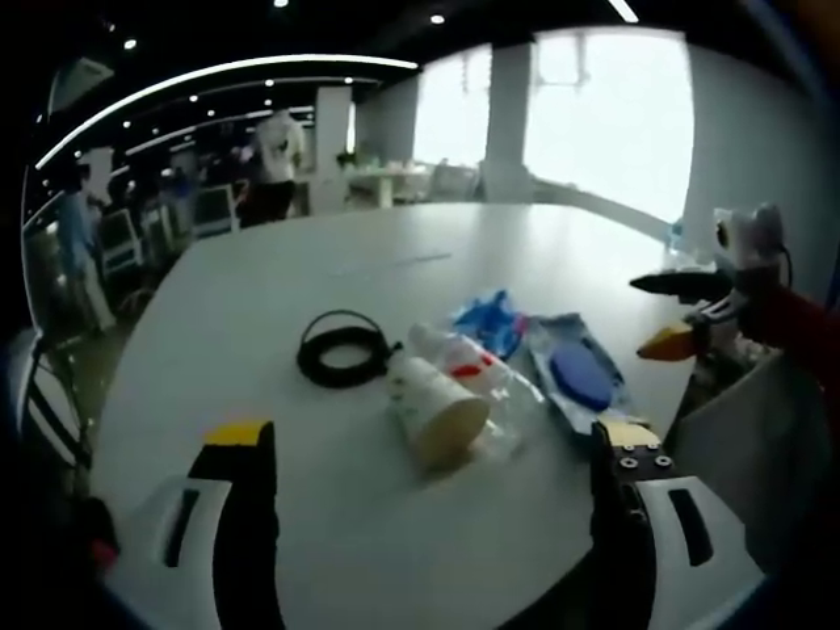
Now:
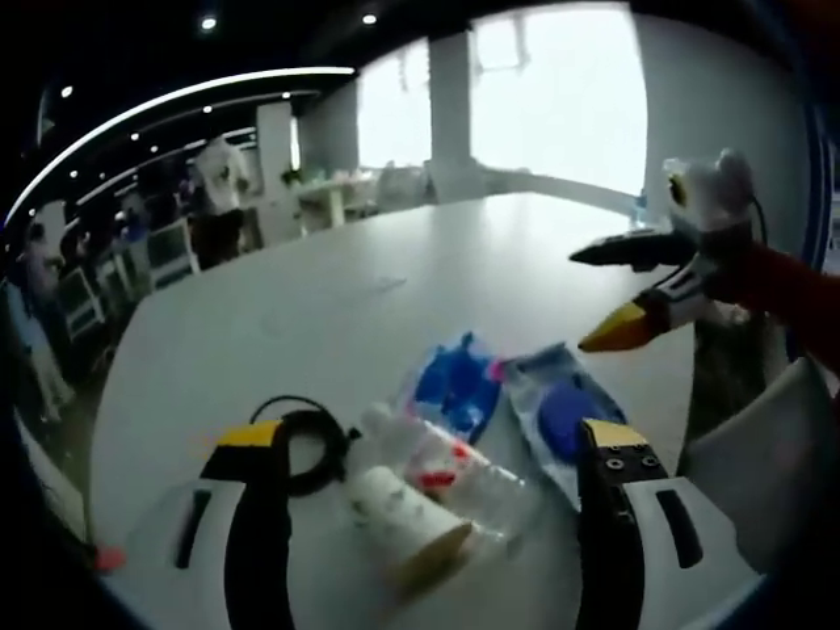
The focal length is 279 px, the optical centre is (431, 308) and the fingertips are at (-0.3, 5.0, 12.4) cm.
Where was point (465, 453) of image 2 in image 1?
[490, 360]
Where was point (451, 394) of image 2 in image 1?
[482, 331]
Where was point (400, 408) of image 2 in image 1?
[441, 329]
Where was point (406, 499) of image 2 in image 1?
[438, 377]
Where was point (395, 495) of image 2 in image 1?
[430, 374]
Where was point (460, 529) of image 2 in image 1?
[480, 402]
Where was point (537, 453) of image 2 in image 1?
[546, 383]
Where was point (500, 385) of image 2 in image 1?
[522, 334]
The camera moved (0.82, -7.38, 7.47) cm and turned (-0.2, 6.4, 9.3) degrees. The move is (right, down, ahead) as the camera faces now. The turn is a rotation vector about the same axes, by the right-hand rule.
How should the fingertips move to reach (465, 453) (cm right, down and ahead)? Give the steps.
Match in image 1: (490, 360)
Lens distortion: too large to triangulate
Depth by eye ≈ 19.6 cm
Right of the camera ≈ 2.6 cm
Down from the camera ≈ 11.3 cm
Offset = (right, down, depth) - fingertips = (2.6, 11.3, 19.6) - (-0.3, 5.0, 12.4) = (2.9, 6.3, 7.2) cm
Between the fingers? no
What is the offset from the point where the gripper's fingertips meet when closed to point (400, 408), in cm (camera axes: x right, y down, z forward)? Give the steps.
Match in image 1: (441, 329)
Lens distortion: small
Without the rotation = (441, 329) rotated by (0.2, -6.4, -9.3) degrees = (413, 329)
Shift in y = 329 - 408 = -79 px
Pixels from centre = 329 - 308 = 21 px
Depth = (focal length × move down - pixels from centre × move ahead) / shift = (279 × (-7.38) - 21 × 7.47) / (-79) = (-2059.02 - 156.87) / (-79) = -2215.89 / (-79) = 28.0 cm
Right of the camera ≈ -3.2 cm
Down from the camera ≈ 10.6 cm
Offset = (right, down, depth) - fingertips = (-3.2, 10.6, 28.0) - (-0.3, 5.0, 12.4) = (-2.9, 5.6, 15.6) cm
Between the fingers? no
